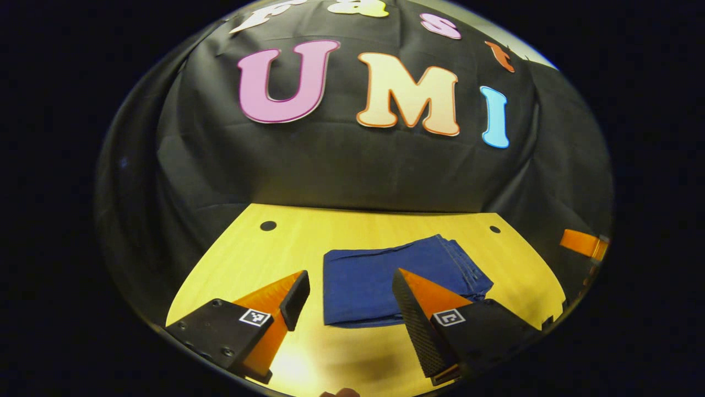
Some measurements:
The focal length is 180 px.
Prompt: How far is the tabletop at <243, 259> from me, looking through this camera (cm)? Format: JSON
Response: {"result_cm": 34.5}

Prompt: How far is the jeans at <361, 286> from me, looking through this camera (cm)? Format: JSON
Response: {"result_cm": 31.4}

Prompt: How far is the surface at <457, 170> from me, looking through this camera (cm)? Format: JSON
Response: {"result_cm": 51.4}

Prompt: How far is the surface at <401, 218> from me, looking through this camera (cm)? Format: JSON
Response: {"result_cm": 59.5}

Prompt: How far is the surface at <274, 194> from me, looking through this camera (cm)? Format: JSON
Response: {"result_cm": 54.7}

